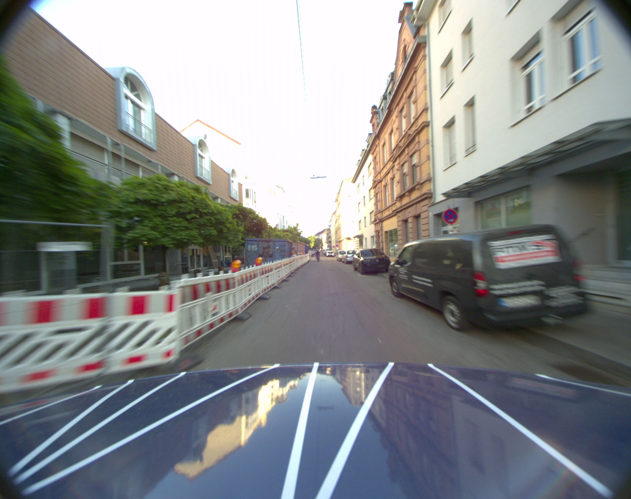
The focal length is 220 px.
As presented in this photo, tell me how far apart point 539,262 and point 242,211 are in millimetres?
16866

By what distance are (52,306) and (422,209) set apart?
16.4m

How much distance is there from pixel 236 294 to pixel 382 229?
1813 cm

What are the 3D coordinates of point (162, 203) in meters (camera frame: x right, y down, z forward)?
(-5.19, -1.63, 7.44)

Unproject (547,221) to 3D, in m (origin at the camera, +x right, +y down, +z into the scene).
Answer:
(5.66, -0.74, 5.44)

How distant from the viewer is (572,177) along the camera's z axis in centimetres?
491

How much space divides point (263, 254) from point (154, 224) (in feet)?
20.9

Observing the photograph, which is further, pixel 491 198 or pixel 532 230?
pixel 491 198

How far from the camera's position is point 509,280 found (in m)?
3.31

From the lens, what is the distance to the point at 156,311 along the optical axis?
2.87 meters

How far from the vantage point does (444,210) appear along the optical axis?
990 centimetres

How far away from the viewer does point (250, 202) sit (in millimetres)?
32701

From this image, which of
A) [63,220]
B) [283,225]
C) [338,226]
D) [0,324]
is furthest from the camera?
[338,226]

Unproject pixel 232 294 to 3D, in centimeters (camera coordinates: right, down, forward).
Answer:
(-191, 95, 500)

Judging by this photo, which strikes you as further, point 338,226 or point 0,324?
point 338,226

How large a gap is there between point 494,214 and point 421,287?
5785mm

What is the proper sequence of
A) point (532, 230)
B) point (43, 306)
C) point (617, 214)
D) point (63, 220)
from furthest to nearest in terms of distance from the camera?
point (43, 306) > point (532, 230) > point (617, 214) > point (63, 220)

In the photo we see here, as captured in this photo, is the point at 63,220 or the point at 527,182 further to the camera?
the point at 527,182

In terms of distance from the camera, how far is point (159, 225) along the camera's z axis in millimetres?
7610

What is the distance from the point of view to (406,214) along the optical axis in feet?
47.4

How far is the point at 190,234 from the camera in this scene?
806 centimetres

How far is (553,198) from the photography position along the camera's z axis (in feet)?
17.4

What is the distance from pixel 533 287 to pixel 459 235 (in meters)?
5.47
